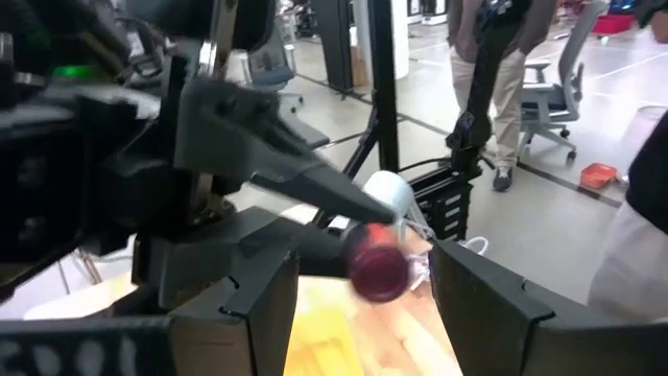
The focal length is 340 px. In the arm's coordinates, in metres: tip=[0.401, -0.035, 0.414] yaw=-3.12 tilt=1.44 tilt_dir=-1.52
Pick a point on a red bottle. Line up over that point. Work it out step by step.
Red bottle: pixel (377, 264)
Going straight down, the gripper lands at: (368, 250)
Error right in the picture ~ 0.003 m
Error up in the picture ~ -0.011 m
Picture right, in the arm's axes = (cos(yaw), sin(yaw)) = (cos(-3.12), sin(-3.12)) = (-1.000, -0.022)
Picture up, in the arm's axes = (-sin(yaw), cos(yaw)) = (0.022, -1.000)
Move = error right * picture right + error up * picture up = 0.003 * (-1.000, -0.022) + (-0.011) * (0.022, -1.000) = (-0.003, 0.011) m
New position = tip + move = (0.401, -0.035) + (-0.003, 0.011) = (0.398, -0.024) m
Distance to move = sqrt((-0.003)**2 + 0.011**2) = 0.011 m
Lined up before the move (within 0.02 m)? 0.011 < 0.02, so yes
